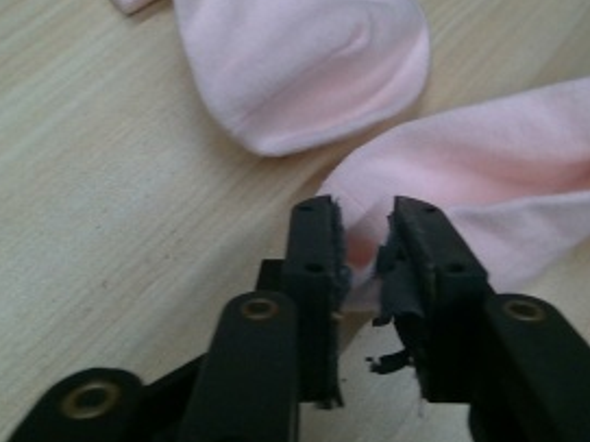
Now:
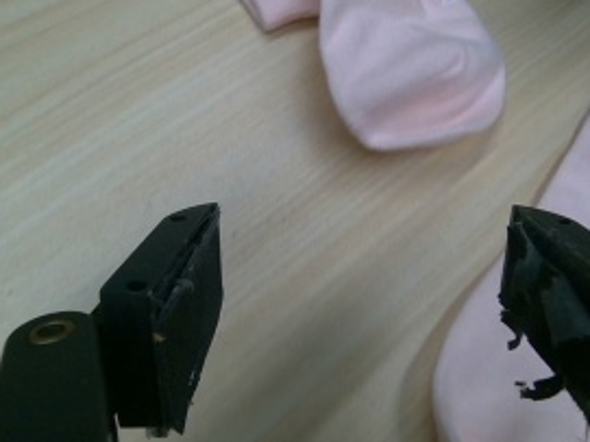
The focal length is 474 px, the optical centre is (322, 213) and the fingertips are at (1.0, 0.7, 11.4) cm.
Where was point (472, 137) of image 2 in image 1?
[389, 122]
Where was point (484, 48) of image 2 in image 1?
[397, 10]
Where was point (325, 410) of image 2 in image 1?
out of view
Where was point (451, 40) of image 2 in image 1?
[354, 4]
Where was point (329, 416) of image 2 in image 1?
out of view
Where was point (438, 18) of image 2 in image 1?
out of view
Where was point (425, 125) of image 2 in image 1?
[328, 117]
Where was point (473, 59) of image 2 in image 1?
[382, 26]
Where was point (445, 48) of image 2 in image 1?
[342, 18]
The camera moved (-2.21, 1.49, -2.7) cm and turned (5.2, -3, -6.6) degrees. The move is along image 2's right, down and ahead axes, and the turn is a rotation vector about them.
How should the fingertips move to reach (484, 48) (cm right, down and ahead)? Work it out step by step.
Same point in image 1: (397, 10)
Lens distortion: small
Without the rotation = (397, 10) rotated by (-5.2, 3, 6.6) degrees = (440, 68)
Disparity in x = 440 - 484 = -44 px
Pixels from centre = 440 - 322 = 118 px
Depth = (focal length * move right - pixels from centre * move ahead) / disparity = (474 * (-2.21) - 118 * (-2.7)) / (-44) = (-1047.54 - (-318.6)) / (-44) = -728.94 / (-44) = 16.6 cm
Right of the camera = (x - centre x) * depth / focal length = (484 - 322) * 16.6 / 474 = 5.7 cm
Down from the camera = (y - centre y) * depth / focal length = (48 - 213) * 16.6 / 474 = -5.8 cm
From the fingertips = (right, down, depth) - fingertips = (5.7, -5.8, 16.6) - (1.0, 0.7, 11.4) = (4.7, -6.5, 5.2) cm
Is that point where the fingertips would close? no
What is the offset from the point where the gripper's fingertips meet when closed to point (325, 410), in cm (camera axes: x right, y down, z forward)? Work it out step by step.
Same point in image 1: out of view, so can't triangulate
Depth by eye: about 12.6 cm
Right of the camera = (x - centre x) * depth / focal length = (325 - 322) * 12.6 / 474 = 0.1 cm
Down from the camera = (y - centre y) * depth / focal length = (410 - 213) * 12.6 / 474 = 5.2 cm
From the fingertips = (right, down, depth) - fingertips = (0.1, 5.2, 12.6) - (1.0, 0.7, 11.4) = (-0.9, 4.5, 1.2) cm
Is that point where the fingertips would close? no
